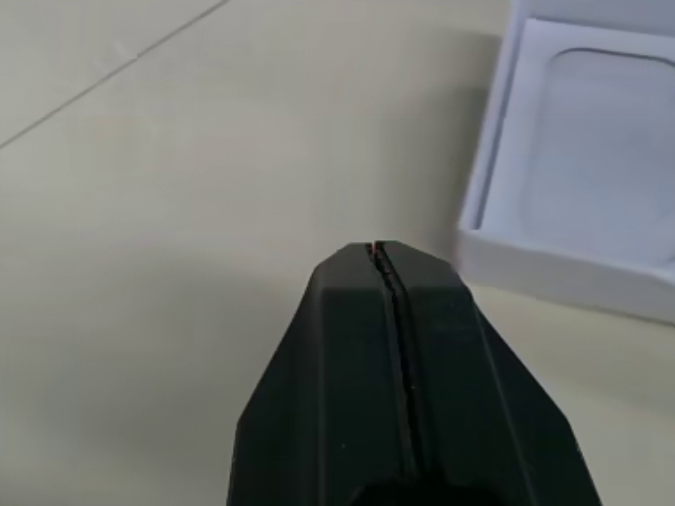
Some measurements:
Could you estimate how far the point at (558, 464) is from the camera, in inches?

2.5 in

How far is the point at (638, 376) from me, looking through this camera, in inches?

6.5 in

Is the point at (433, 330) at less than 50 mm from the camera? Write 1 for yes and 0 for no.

0

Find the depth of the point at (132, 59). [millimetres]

256 mm

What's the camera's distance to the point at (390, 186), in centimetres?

20.7 cm

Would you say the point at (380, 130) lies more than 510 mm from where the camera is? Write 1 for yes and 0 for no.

0

